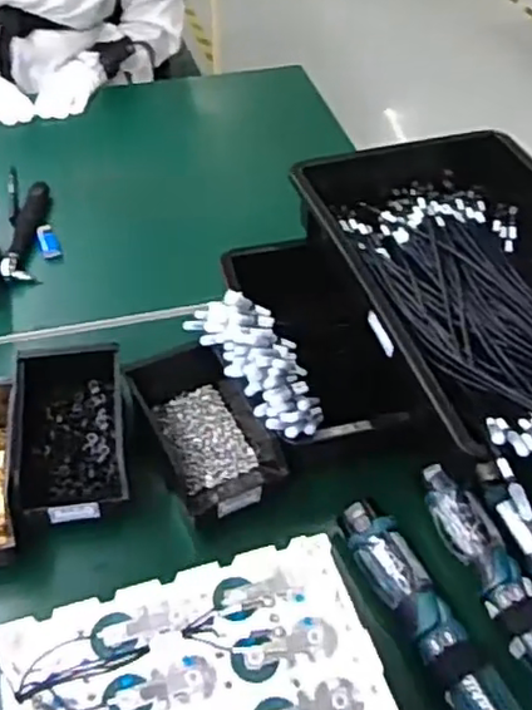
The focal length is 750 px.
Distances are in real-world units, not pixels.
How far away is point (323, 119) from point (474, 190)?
0.394m

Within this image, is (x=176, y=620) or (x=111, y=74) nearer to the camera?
(x=176, y=620)

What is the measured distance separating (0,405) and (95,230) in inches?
13.85

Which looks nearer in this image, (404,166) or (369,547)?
(369,547)

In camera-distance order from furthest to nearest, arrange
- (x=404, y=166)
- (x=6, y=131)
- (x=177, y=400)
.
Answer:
(x=6, y=131) > (x=404, y=166) > (x=177, y=400)

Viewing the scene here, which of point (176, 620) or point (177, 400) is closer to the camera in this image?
point (176, 620)

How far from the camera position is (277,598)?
531 mm

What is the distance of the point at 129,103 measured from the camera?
4.264 feet

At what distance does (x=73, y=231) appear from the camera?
102.1 centimetres

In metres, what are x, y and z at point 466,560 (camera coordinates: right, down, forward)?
(0.182, 0.185, 0.695)

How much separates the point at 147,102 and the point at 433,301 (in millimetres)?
741

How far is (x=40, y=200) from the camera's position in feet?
3.438

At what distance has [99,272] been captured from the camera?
985mm

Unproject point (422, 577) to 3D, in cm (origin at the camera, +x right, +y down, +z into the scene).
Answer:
(13.5, 19.2, 66.4)

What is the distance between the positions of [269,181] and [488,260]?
1.408 feet

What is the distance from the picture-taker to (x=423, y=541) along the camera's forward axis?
716mm

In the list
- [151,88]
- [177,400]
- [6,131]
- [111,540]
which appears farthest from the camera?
[151,88]

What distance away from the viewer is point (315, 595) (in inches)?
21.00

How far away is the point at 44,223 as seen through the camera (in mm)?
1018

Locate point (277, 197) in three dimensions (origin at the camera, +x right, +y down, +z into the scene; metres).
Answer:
(0.018, -0.240, 1.127)

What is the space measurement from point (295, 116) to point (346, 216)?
43.3 cm

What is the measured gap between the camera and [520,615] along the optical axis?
64.8cm

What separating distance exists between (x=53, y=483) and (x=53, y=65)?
0.841m
